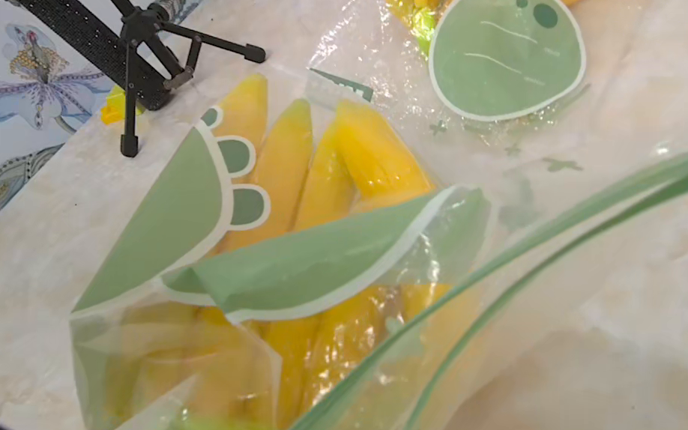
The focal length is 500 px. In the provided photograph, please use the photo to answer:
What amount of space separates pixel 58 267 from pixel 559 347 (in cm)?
45.3

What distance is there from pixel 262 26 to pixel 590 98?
424 millimetres

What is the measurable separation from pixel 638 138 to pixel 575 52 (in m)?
0.085

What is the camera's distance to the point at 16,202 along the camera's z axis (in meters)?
0.632

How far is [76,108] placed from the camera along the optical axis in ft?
2.443

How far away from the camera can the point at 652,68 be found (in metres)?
0.312

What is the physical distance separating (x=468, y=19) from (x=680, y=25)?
146 mm

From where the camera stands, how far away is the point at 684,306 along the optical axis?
0.217 metres

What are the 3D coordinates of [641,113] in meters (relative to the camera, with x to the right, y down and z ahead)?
(0.186, -0.059, 0.295)

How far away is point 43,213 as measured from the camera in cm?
58.2

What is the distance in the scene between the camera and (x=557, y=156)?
30.5cm

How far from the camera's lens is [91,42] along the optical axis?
55.3 cm

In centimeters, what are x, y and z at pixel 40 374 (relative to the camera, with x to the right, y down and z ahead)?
(-22.8, 11.5, 41.2)

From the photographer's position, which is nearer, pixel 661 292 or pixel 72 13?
pixel 661 292

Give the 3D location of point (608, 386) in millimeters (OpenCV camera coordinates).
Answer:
(121, 73, 213)

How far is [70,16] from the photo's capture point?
1.789 feet

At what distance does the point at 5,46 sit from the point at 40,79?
0.159ft

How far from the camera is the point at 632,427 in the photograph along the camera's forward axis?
0.651 feet

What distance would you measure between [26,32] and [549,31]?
2.117 feet
